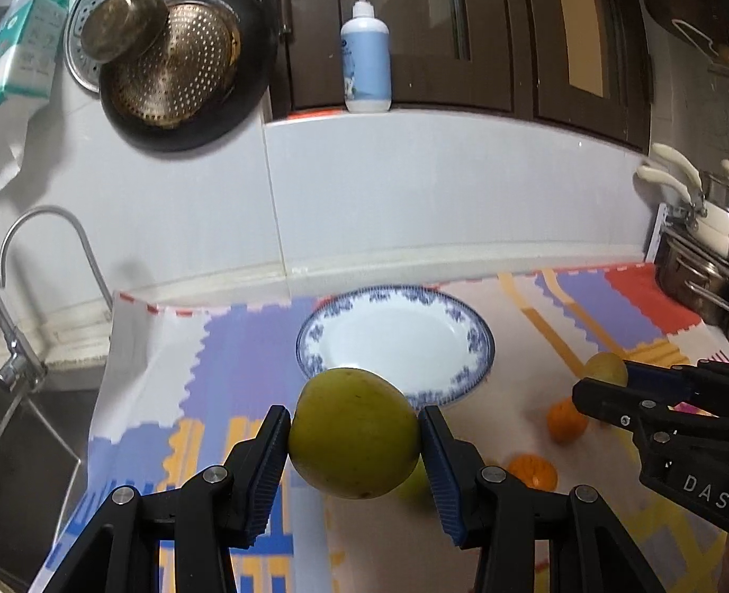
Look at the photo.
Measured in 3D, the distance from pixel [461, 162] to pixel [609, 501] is 16 in.
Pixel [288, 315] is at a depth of 16 in.
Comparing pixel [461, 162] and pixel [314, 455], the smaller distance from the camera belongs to pixel [314, 455].
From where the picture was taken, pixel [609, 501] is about 7 in away.
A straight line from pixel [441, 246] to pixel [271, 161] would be 10 in long.
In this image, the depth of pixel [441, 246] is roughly 18 in.
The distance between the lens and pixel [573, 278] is 19 in.
